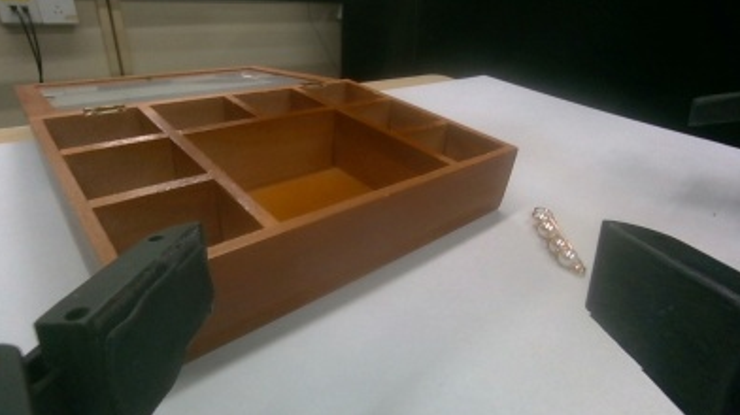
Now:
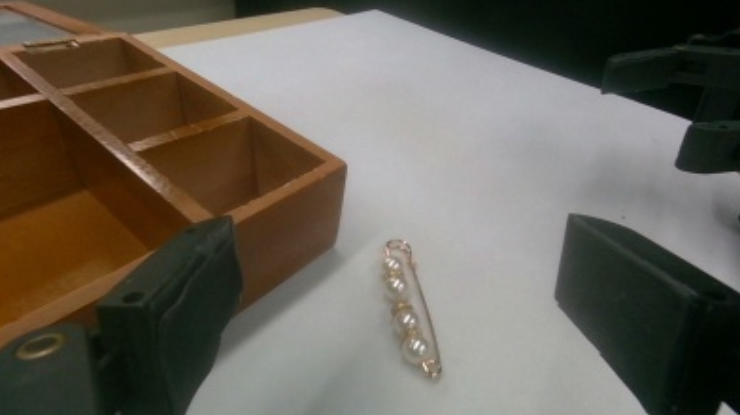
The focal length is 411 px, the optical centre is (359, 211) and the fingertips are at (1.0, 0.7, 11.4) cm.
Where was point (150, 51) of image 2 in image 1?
[370, 89]
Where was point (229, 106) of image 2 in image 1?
[434, 118]
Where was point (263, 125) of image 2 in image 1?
[457, 128]
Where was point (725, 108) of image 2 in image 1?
out of view
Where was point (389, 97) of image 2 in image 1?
[512, 132]
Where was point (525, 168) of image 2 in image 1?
[628, 181]
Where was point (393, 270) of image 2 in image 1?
[543, 220]
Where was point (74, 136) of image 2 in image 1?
[349, 129]
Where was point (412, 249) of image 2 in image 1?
[553, 213]
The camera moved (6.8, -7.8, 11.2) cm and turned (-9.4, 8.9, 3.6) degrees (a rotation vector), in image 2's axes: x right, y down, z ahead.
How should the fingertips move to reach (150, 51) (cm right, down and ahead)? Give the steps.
Match in image 1: (370, 89)
Lens distortion: small
Without the rotation = (370, 89) rotated by (9.4, -8.9, -3.6) degrees = (294, 11)
Disparity in x = 294 - 150 = 144 px
Pixels from centre = 294 - 359 = -65 px
Depth = (focal length × move right - pixels from centre × move ahead) / disparity = (411 × 6.8 - (-65) × 11.2) / 144 = (2794.8 - (-728)) / 144 = 3522.8 / 144 = 24.5 cm
Right of the camera = (x - centre x) × depth / focal length = (150 - 359) × 24.5 / 411 = -12.5 cm
Down from the camera = (y - centre y) × depth / focal length = (51 - 211) × 24.5 / 411 = -9.5 cm
Offset = (right, down, depth) - fingertips = (-12.5, -9.5, 24.5) - (1.0, 0.7, 11.4) = (-13.5, -10.2, 13.1) cm
Is that point where the fingertips would close? no
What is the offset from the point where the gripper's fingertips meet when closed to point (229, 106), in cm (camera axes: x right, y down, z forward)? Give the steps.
Match in image 1: (434, 118)
Lens distortion: small
Without the rotation = (434, 118) rotated by (9.4, -8.9, -3.6) degrees = (363, 43)
Disparity in x = 363 - 229 = 134 px
Pixels from centre = 363 - 359 = 4 px
Depth = (focal length × move right - pixels from centre × move ahead) / disparity = (411 × 6.8 - 4 × 11.2) / 134 = (2794.8 - 44.8) / 134 = 2750 / 134 = 20.5 cm
Right of the camera = (x - centre x) × depth / focal length = (229 - 359) × 20.5 / 411 = -6.5 cm
Down from the camera = (y - centre y) × depth / focal length = (106 - 211) × 20.5 / 411 = -5.2 cm
Offset = (right, down, depth) - fingertips = (-6.5, -5.2, 20.5) - (1.0, 0.7, 11.4) = (-7.5, -5.9, 9.1) cm
Is that point where the fingertips would close? no
